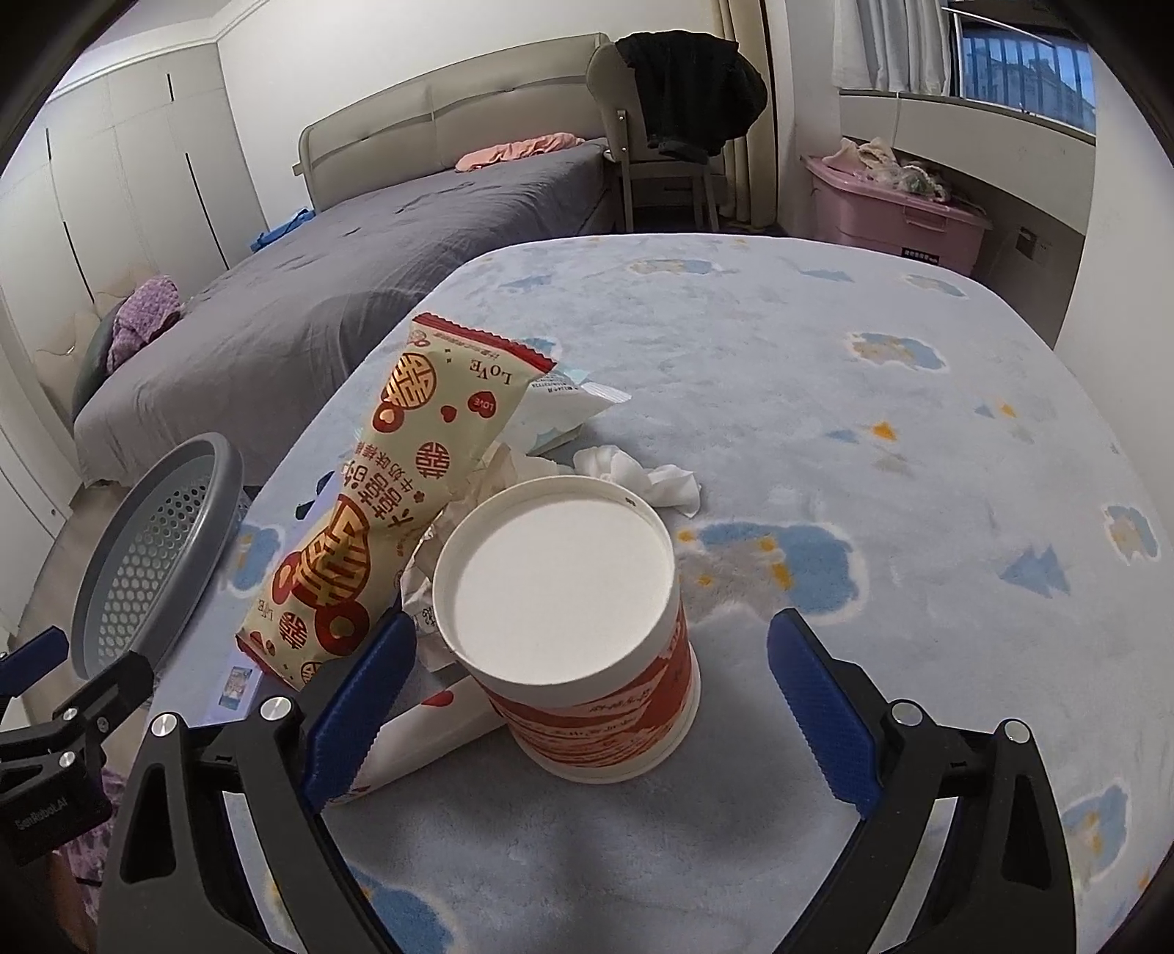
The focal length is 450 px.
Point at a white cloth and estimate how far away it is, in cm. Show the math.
Position in the image: (666, 485)
Endpoints: (574, 456), (699, 497)
Size in the image = sqrt((699 - 574)^2 + (497 - 456)^2) = 132 px
Actual size: about 5.8 cm
Depth = focal length * actual size / size in the image = 450 * 5.8 / 132 = 19.8 cm
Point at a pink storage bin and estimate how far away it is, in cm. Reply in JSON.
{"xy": [858, 213], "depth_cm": 83.0}
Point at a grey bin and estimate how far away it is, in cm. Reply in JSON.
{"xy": [202, 468], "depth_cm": 31.7}
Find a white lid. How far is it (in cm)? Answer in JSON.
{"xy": [556, 577], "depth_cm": 9.5}
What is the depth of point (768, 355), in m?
0.275
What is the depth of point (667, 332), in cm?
30.9
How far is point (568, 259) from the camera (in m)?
0.443
